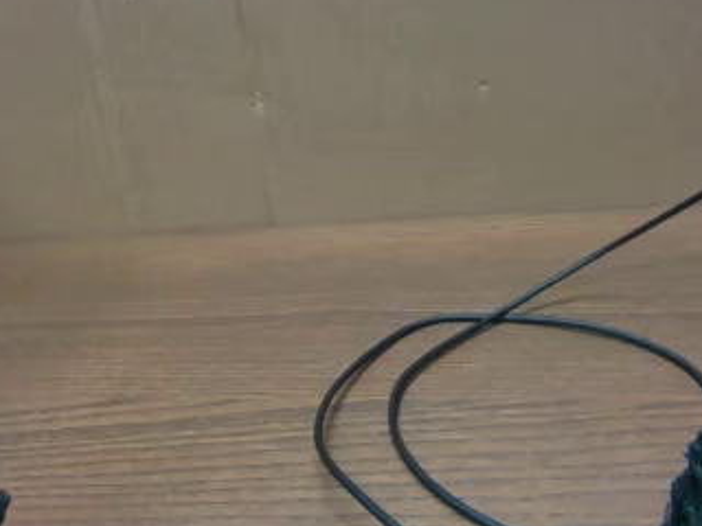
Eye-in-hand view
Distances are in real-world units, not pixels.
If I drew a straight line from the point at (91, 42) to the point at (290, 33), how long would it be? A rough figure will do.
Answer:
18 centimeters
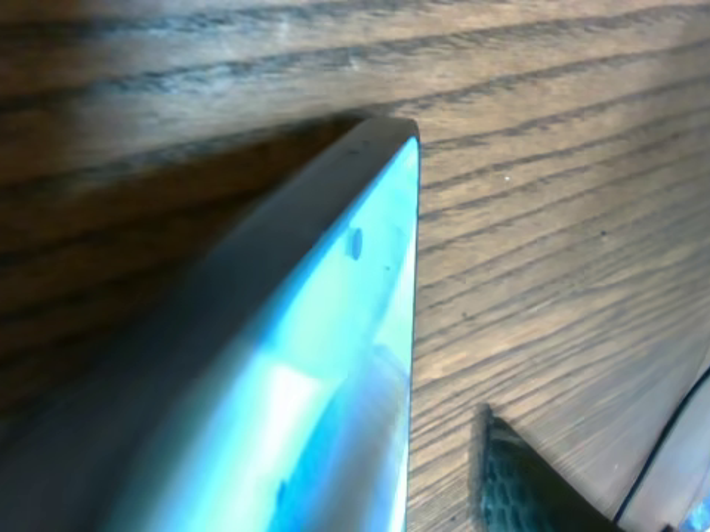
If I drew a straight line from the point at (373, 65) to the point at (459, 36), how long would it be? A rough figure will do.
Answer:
2 centimeters
